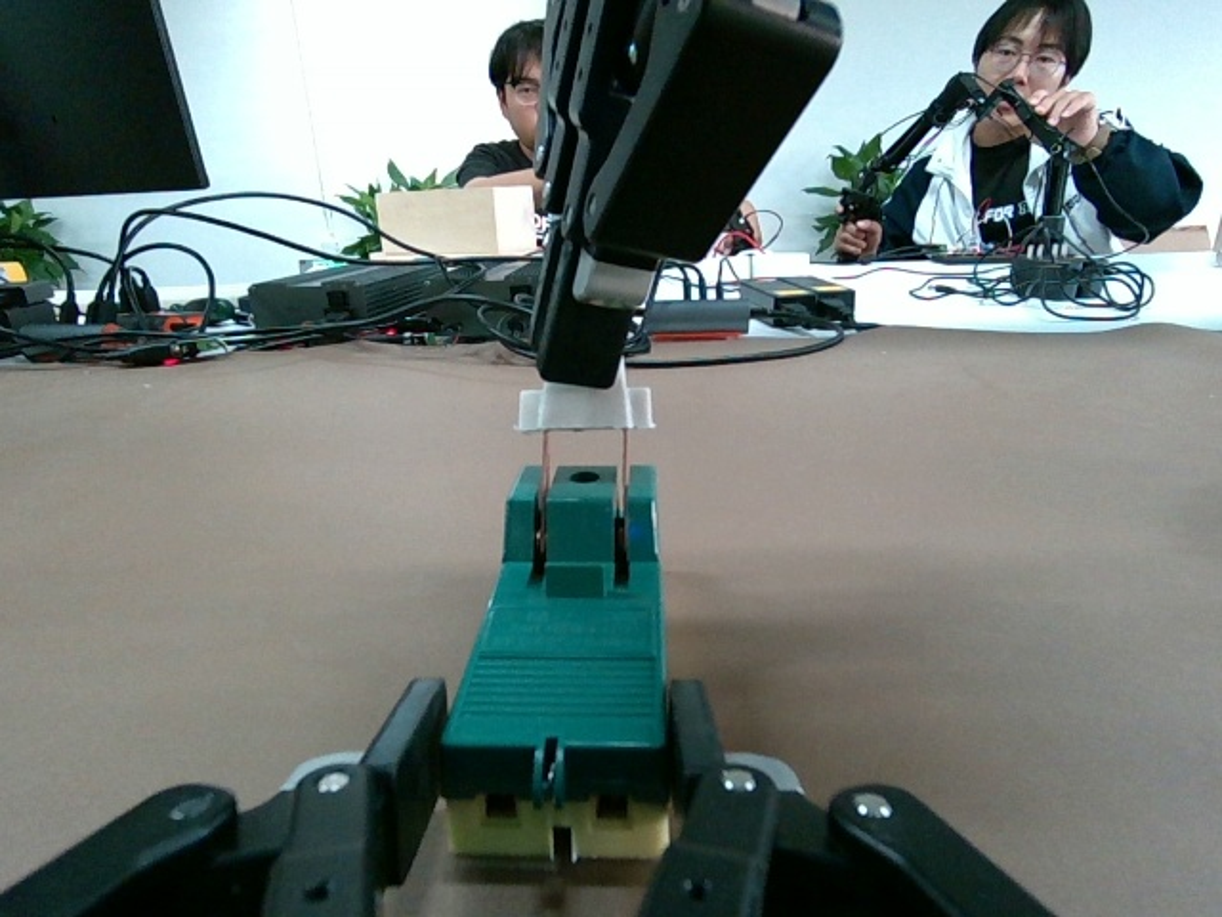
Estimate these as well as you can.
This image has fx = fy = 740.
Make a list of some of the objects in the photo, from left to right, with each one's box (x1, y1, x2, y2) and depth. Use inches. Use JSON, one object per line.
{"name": "black monitor", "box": [0, 0, 208, 199], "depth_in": 29.0}
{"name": "cardboard box", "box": [376, 185, 537, 260], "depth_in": 43.9}

